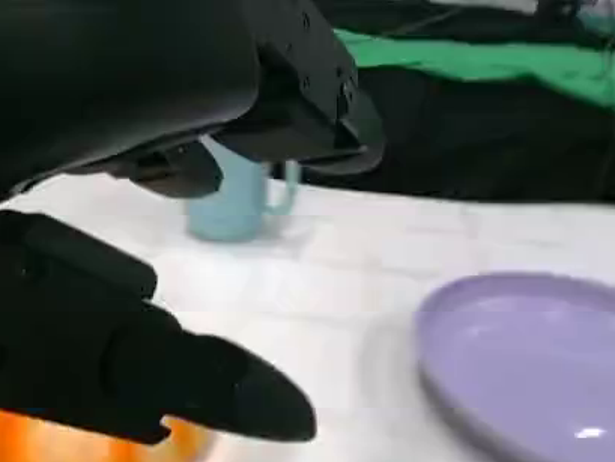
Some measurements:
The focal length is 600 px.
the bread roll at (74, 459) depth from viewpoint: 0.259 meters
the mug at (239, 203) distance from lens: 0.489 meters
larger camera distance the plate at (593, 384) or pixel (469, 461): The plate at (593, 384)
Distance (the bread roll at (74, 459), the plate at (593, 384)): 0.291 meters
